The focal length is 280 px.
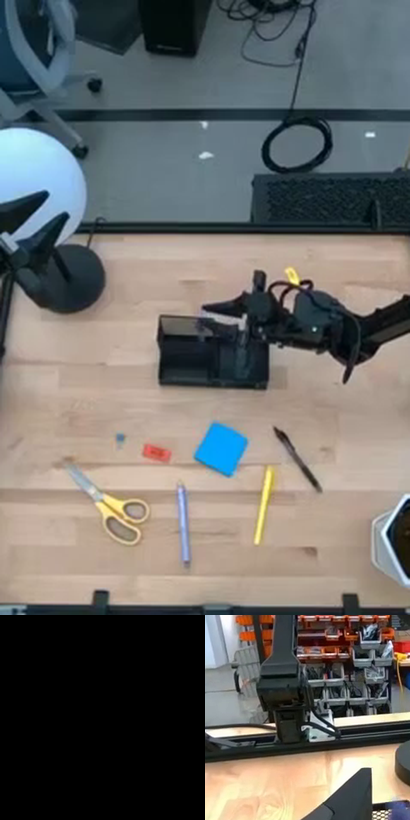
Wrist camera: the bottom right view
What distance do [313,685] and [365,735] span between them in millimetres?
1593

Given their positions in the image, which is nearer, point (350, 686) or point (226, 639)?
point (350, 686)

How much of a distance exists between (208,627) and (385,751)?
5.660 m

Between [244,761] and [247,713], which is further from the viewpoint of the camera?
[247,713]

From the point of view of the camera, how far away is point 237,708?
3.739 m

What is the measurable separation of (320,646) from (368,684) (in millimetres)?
459

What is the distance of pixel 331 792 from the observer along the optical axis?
393 mm

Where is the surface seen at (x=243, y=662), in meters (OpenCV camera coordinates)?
(-0.545, -0.491, 2.677)

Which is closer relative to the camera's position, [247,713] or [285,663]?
[285,663]

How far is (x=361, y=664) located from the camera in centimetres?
198.9

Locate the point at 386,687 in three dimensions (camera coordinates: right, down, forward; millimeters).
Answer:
(608, -233, 2059)

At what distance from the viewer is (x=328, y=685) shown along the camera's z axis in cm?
209.4

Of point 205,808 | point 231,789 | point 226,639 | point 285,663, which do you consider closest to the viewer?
point 205,808

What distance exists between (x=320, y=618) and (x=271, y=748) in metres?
1.628

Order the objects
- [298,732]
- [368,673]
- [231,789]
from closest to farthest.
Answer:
[231,789] < [298,732] < [368,673]

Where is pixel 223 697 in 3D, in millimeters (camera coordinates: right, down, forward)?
(-1196, -293, 4460)

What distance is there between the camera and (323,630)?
206.3 cm

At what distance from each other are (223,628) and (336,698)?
4.416 m

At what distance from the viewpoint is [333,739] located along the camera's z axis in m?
0.524

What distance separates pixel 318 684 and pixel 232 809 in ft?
5.742

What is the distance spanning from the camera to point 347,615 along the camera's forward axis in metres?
1.939

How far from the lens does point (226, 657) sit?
5.969 metres

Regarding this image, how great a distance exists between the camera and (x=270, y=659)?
1.674ft
